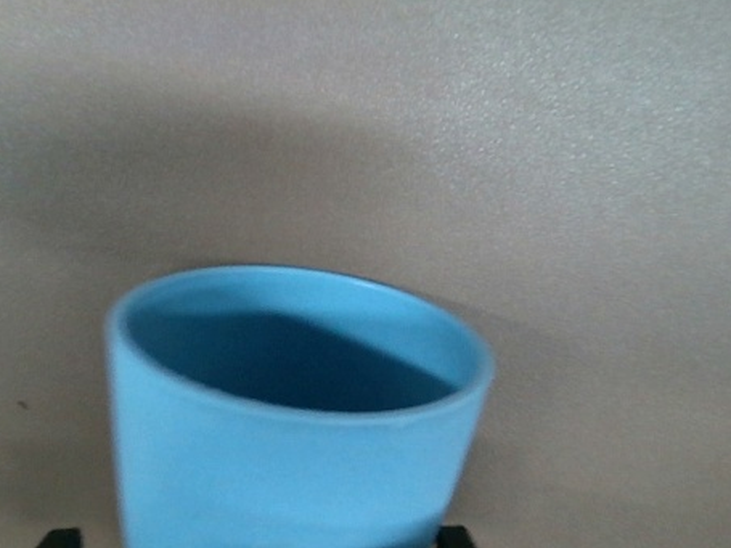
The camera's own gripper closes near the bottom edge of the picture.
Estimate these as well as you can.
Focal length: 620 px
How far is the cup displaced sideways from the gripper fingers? 0.8 cm to the right to line up with the cup.
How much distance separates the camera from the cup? Estimated at 11.0 cm.
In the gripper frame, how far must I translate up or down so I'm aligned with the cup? About 4.3 cm up.
